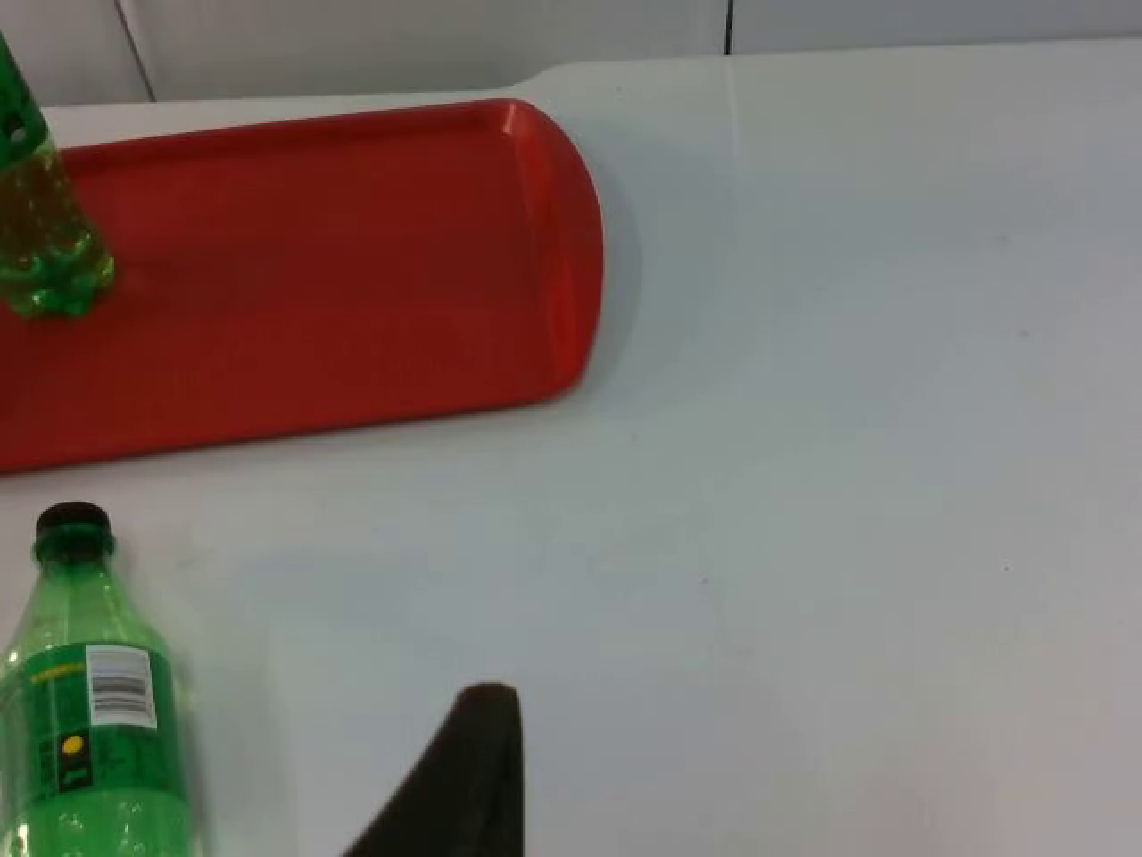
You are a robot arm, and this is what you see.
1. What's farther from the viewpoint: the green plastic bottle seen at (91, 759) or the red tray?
The red tray.
